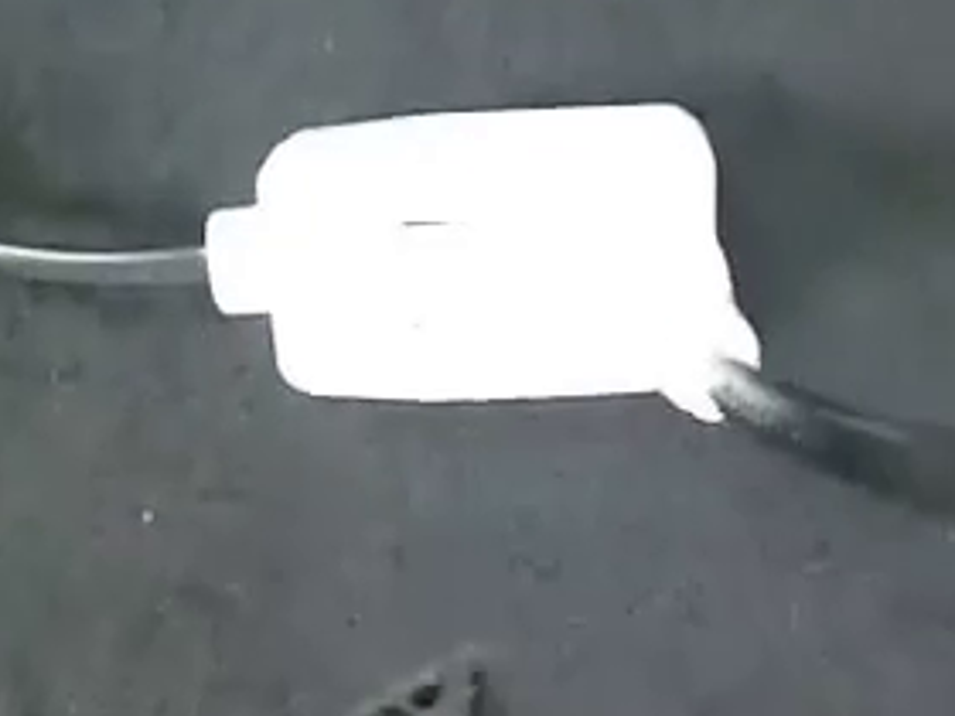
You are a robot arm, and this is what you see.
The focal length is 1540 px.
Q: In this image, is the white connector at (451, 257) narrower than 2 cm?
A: nope
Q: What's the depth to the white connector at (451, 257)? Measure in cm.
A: 17.1 cm
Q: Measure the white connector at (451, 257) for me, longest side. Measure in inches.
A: 2.3 in
